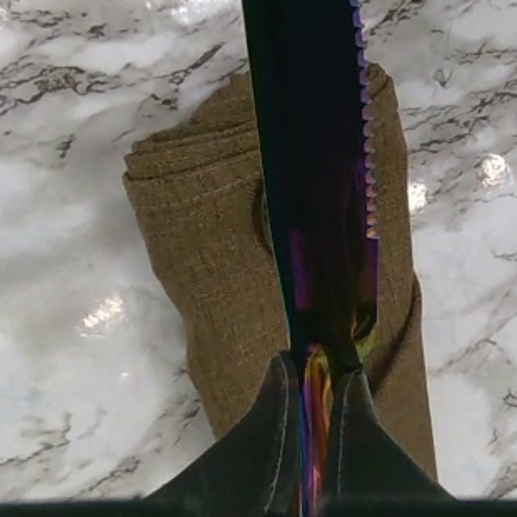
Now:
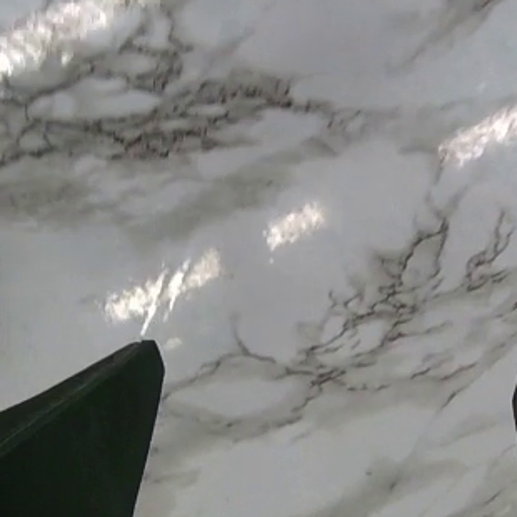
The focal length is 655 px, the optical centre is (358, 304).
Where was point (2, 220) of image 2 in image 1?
out of view
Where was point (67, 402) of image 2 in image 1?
on the gripper
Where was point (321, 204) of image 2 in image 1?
out of view
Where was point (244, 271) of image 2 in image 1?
out of view
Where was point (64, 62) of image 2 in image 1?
out of view
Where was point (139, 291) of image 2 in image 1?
out of view
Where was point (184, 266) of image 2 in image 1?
out of view
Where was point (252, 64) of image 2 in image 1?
out of view
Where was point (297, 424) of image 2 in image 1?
out of view
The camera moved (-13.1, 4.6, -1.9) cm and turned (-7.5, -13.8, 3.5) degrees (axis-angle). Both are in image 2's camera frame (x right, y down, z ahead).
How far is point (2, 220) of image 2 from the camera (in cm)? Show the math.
Same point in image 1: out of view, so can't triangulate
Depth ≈ 22.6 cm
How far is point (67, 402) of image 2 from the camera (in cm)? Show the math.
Same point in image 1: it moves with the camera, so can't triangulate
Depth ≈ 11.6 cm
